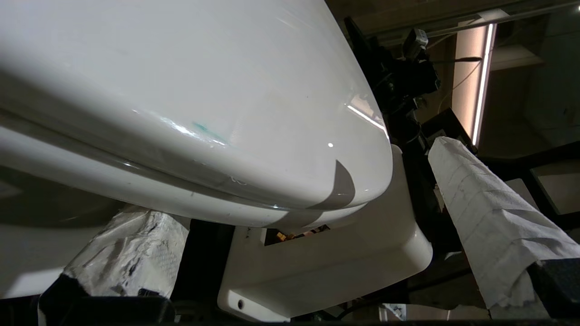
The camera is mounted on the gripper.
Taking depth into account, point 231,263 and point 268,246 are 58 millimetres apart.
Measured point to point, point 232,270 and point 268,268 are 55 millimetres apart.
By my estimate, point 232,270 is 363 millimetres from the camera.
Between point 253,256 and point 263,242, the distance is 20 millimetres.
The distance from the camera to point 268,246 comes out to 352 millimetres.
The distance between the lens and point 263,242 is 362 millimetres.
